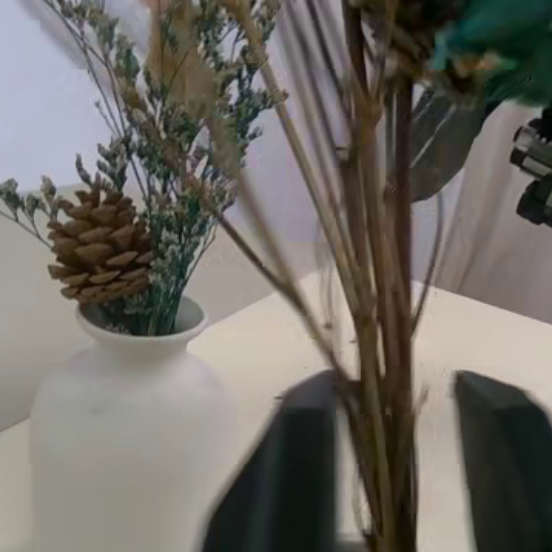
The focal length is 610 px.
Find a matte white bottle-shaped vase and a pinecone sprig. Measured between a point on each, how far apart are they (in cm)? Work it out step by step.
Matte white bottle-shaped vase: at (131, 418), depth ≈ 21.3 cm
Pinecone sprig: at (100, 247), depth ≈ 20.2 cm
Offset in the image plane ≈ 5.9 cm
Depth offset = 21.3 - 20.2 = 1.1 cm
Distance = √(offset in the image plane² + depth offset²) = √(5.9² + 1.1²) = 6.0 cm
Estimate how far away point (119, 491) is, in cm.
21.8
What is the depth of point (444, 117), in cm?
15.5
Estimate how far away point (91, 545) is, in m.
0.227
